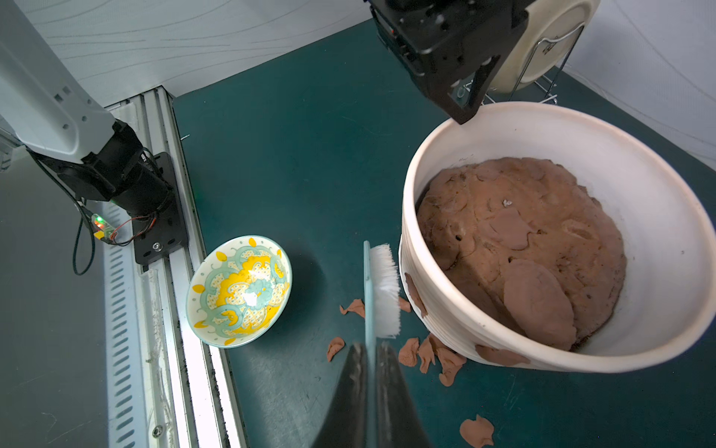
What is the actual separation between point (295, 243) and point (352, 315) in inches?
5.15

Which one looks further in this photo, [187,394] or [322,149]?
[322,149]

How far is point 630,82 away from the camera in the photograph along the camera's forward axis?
1.412 ft

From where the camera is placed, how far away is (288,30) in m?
0.59

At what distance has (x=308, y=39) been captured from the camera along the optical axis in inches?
24.67

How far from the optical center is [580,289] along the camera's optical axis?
0.684 ft

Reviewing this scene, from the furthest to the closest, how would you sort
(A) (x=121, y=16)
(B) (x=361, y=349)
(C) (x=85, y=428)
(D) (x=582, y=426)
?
(A) (x=121, y=16) > (C) (x=85, y=428) > (D) (x=582, y=426) > (B) (x=361, y=349)

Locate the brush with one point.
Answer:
[383, 290]

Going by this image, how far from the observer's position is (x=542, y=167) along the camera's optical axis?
0.850 ft

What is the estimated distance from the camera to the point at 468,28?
0.14m

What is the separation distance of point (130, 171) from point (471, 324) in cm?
45.9

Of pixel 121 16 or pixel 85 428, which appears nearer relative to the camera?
pixel 85 428

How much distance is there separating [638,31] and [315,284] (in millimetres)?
626

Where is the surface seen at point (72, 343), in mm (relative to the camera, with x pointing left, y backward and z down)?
(382, -331, 152)

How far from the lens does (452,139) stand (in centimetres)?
24.1

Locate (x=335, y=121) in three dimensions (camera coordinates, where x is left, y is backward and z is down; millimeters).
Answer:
(53, -500, -183)

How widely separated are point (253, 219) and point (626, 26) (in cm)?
67.7

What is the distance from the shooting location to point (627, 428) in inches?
10.15
